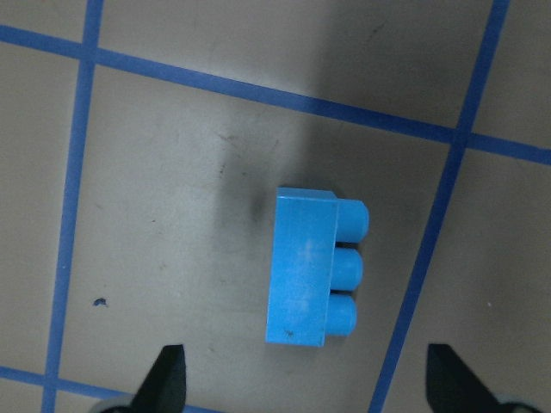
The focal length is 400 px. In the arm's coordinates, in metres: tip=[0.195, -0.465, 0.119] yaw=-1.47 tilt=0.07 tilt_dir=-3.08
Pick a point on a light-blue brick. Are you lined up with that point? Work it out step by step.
Light-blue brick: at (314, 267)
Spot straight below the gripper: (299, 277)
Error right in the picture ≈ 0.010 m
Error up in the picture ≈ 0.006 m
Picture right, in the arm's axes = (cos(yaw), sin(yaw)) = (cos(-1.47), sin(-1.47)) = (0.101, -0.995)
Picture up, in the arm's axes = (-sin(yaw), cos(yaw)) = (0.995, 0.101)
Move = error right · picture right + error up · picture up = 0.010 · (0.101, -0.995) + 0.006 · (0.995, 0.101) = (0.007, -0.009) m
Goal = tip + move = (0.195, -0.465) + (0.007, -0.009) = (0.202, -0.474) m
Length of the move = √(0.007² + (-0.009)²) = 0.011 m
Lined up (within 0.02 m)? 0.011 < 0.02, so yes
